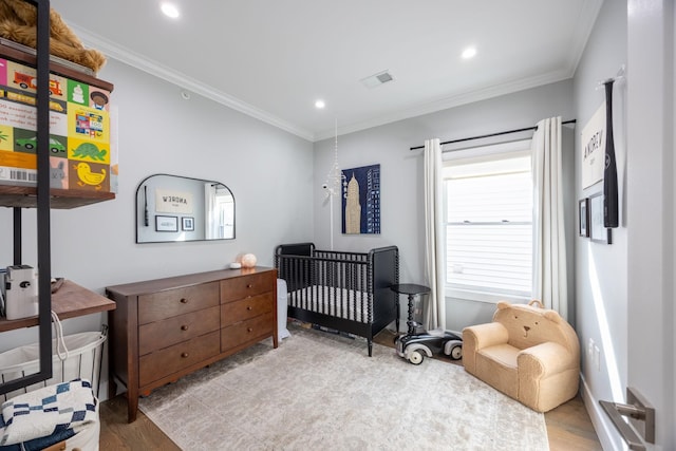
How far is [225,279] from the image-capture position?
2371mm

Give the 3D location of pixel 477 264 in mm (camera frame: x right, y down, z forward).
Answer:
(1470, 410, 2904)

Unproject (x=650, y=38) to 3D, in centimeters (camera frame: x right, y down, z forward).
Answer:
(57, -34, 51)

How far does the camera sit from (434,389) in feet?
6.96

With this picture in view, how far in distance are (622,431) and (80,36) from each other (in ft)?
10.4

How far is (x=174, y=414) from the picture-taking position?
1860mm

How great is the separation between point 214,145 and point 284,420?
2.49 meters

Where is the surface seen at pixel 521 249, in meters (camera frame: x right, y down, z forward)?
(1.77, 0.23, 2.67)

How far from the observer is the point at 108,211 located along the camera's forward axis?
208 centimetres

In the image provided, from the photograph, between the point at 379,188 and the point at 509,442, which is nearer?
the point at 509,442

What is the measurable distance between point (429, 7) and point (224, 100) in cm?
208

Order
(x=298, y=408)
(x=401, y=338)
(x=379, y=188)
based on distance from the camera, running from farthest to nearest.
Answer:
(x=379, y=188) > (x=401, y=338) > (x=298, y=408)

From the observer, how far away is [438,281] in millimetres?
2896

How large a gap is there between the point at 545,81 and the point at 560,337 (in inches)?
85.5

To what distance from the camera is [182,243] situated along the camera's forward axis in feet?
8.32

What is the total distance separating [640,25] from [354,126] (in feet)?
10.7

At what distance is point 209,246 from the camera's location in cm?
276

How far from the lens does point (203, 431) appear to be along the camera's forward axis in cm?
171

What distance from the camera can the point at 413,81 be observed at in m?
2.61

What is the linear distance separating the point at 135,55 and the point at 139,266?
65.8 inches

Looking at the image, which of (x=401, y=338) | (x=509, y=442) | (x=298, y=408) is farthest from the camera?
(x=401, y=338)

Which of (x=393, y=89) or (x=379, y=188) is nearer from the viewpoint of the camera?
(x=393, y=89)

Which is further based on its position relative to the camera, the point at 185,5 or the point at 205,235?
the point at 205,235
